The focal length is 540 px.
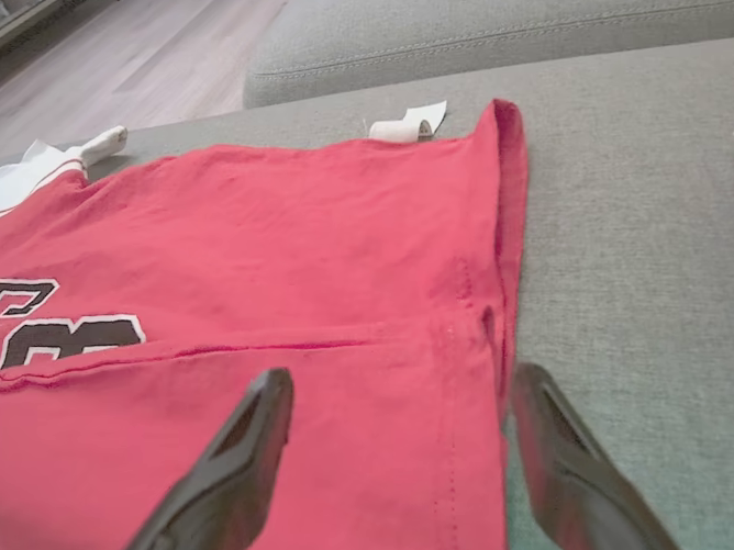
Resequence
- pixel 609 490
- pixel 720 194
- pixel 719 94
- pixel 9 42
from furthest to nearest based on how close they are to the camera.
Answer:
pixel 9 42, pixel 719 94, pixel 720 194, pixel 609 490

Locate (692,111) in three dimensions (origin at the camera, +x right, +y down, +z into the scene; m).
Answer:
(0.152, -0.076, 0.254)

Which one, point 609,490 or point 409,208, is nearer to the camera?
point 609,490

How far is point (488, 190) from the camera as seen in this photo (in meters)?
0.22

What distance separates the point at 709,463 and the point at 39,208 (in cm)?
35.0

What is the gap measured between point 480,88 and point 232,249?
184mm

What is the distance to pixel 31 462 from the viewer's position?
0.595ft

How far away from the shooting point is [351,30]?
55.2 cm

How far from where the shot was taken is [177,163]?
306mm

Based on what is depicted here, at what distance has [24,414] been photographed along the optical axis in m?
0.20

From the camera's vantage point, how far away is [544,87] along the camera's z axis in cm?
31.4

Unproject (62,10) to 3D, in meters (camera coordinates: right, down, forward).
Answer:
(-1.511, -1.307, 2.892)

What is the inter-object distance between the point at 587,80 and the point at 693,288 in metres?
0.17

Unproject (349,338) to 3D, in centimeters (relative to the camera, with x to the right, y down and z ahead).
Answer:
(-0.6, 2.2, 18.2)

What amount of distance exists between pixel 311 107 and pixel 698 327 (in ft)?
0.94

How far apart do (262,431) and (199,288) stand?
0.15 m

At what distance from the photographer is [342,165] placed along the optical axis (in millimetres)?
275

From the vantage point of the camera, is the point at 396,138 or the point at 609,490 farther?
the point at 396,138

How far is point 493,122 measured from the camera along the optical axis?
0.814 feet

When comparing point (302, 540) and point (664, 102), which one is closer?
point (302, 540)

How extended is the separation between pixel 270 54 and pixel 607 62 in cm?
36.4

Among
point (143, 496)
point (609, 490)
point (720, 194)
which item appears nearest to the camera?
point (609, 490)

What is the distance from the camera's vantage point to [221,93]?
1516 millimetres
